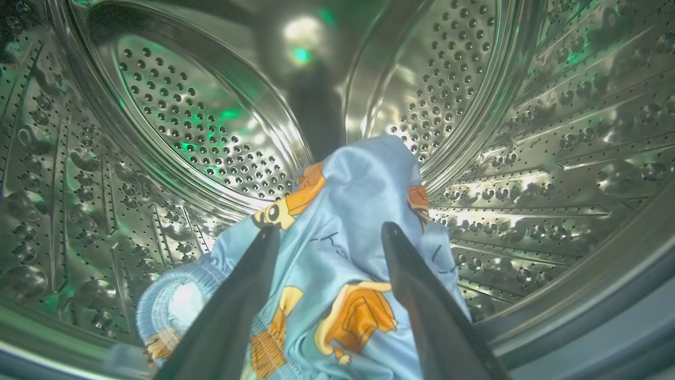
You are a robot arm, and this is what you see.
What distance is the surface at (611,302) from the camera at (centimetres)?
10.0
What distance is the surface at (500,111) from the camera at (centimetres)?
32.8
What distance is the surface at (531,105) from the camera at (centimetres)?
28.2
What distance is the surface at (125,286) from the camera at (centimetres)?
23.7
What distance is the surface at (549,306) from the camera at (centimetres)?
12.3
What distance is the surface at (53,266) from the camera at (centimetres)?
19.9
